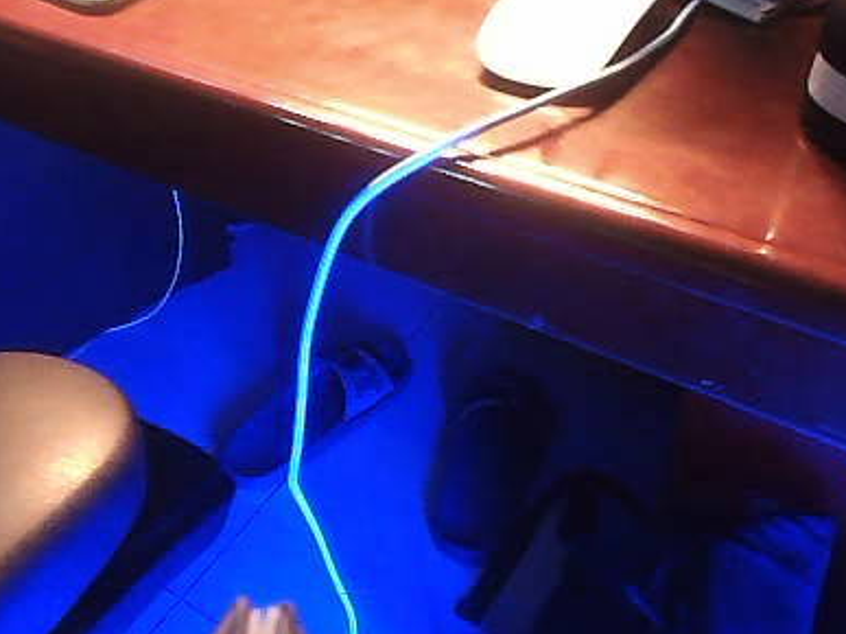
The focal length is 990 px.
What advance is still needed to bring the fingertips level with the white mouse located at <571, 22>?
approximately 351 millimetres
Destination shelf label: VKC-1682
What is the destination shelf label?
VKC-1682
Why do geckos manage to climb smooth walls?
Their toe pads are covered in tiny hairs that cling to surfaces.
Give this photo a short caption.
Cable hanging over a wooden desk in blue light
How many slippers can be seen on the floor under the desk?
Two
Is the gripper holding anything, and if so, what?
Nothing that can be seen
